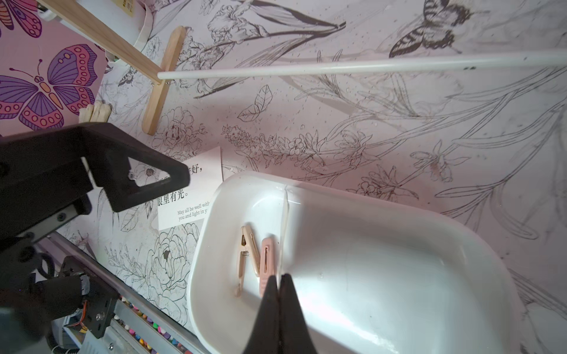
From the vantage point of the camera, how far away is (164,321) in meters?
0.30

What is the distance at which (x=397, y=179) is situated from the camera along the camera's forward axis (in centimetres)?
20.9

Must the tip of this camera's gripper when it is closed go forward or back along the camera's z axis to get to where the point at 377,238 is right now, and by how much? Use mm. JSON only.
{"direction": "forward", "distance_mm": 104}

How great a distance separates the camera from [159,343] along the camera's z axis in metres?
0.29

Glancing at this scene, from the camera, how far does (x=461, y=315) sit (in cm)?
15.8

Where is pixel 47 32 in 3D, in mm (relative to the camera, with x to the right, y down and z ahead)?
(-583, -334, 503)

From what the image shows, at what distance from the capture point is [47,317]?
32.5cm

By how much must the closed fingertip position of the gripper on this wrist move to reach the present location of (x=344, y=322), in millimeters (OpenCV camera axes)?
(65, 88, 104)

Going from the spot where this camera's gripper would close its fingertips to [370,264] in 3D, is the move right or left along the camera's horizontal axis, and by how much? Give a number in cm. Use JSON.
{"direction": "right", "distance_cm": 9.1}

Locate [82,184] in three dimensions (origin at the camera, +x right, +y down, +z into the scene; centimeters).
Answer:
(-15.5, 0.8, 15.8)

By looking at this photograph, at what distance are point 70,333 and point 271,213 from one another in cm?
44.1

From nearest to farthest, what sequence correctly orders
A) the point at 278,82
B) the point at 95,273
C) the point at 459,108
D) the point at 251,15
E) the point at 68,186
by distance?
the point at 68,186 < the point at 459,108 < the point at 278,82 < the point at 251,15 < the point at 95,273

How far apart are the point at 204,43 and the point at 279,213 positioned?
35.2 cm

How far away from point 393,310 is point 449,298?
0.148 feet

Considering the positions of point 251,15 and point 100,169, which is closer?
point 100,169

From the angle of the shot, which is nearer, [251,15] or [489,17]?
[489,17]

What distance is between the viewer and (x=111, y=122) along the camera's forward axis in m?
0.48

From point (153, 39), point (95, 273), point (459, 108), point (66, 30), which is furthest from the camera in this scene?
point (66, 30)

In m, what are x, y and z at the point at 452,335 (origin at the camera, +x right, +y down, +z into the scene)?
(0.141, 0.122, 0.161)

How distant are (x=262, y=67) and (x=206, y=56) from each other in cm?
14.3

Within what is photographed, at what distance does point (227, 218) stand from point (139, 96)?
1.307 ft

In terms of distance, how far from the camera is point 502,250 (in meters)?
0.17

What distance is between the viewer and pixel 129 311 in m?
0.33

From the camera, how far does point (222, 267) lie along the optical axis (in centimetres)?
24.3

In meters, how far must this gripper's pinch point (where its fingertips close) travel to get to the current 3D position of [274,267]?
0.15

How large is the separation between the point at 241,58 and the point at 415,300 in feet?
1.25

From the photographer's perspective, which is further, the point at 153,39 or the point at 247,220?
the point at 153,39
